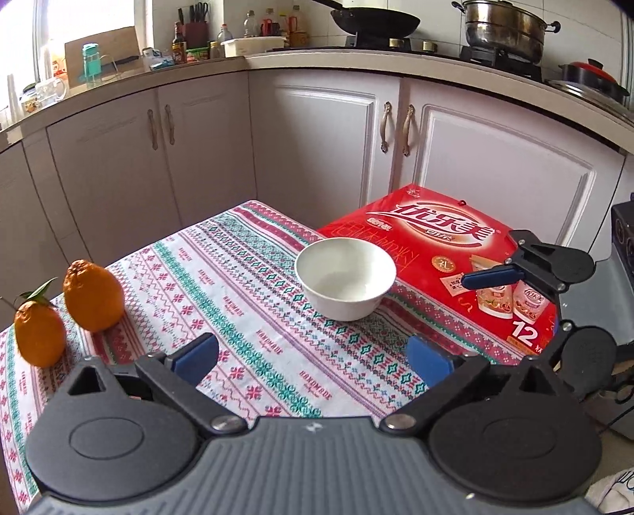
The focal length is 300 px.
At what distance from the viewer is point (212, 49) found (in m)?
0.99

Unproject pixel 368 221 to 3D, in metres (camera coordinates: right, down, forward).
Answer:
(0.097, -0.080, 0.515)

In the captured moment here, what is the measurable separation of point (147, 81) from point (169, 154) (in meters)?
0.28

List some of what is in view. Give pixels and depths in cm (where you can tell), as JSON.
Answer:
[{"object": "patterned tablecloth", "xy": [246, 285], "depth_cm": 37.4}, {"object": "wok", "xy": [377, 20], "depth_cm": 66.8}, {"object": "pale counter", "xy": [325, 59], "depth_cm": 67.2}, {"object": "steel pot", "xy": [503, 28]}, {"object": "box", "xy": [443, 253], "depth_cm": 44.9}]

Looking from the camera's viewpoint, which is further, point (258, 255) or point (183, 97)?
point (183, 97)

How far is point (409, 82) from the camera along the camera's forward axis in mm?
609

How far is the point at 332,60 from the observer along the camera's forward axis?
66.2cm

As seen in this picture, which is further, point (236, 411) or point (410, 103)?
point (410, 103)

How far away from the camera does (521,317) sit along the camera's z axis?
0.34 meters

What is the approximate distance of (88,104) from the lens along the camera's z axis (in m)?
0.56

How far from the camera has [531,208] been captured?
1.824 feet

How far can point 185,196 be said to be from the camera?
1.01 m

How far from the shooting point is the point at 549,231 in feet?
1.79

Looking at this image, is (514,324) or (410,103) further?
(410,103)

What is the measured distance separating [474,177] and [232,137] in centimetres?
87.4

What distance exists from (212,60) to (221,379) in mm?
989

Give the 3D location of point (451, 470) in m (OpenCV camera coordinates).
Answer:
(0.024, 0.036, 0.039)

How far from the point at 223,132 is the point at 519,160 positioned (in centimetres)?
98.2
